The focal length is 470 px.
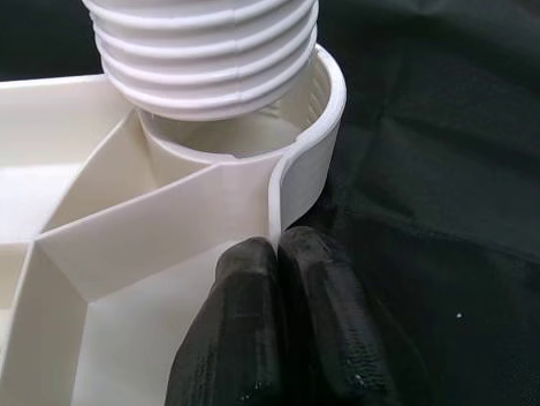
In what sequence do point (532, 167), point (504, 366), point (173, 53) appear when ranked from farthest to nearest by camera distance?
point (532, 167) > point (504, 366) > point (173, 53)

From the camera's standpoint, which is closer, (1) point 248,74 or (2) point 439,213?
(1) point 248,74

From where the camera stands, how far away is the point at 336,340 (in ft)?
0.198

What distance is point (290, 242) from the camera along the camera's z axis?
0.090 m

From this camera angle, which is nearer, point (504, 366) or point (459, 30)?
point (504, 366)

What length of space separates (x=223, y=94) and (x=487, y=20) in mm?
139

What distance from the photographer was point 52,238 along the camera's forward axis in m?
0.114

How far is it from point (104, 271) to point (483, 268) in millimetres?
106

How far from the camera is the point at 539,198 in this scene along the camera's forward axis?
0.486ft

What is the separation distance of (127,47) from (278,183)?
4.6 centimetres

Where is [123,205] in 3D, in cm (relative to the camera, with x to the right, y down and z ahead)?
(-3.6, 0.1, 11.5)

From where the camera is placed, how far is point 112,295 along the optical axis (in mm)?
135

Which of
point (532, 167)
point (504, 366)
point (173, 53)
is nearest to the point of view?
point (173, 53)

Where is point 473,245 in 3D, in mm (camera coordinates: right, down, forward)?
(59, 12, 139)

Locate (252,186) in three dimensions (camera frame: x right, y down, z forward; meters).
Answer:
(-0.005, -0.004, 0.125)

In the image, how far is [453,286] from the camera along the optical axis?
0.132m

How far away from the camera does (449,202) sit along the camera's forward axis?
14.8 centimetres

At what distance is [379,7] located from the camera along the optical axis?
0.198 meters

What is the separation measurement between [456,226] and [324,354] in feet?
0.318

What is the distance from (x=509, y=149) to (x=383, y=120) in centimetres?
4.1

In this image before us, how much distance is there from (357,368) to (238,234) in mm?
84

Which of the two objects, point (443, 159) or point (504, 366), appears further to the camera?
point (443, 159)

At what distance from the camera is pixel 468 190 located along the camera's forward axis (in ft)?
0.493
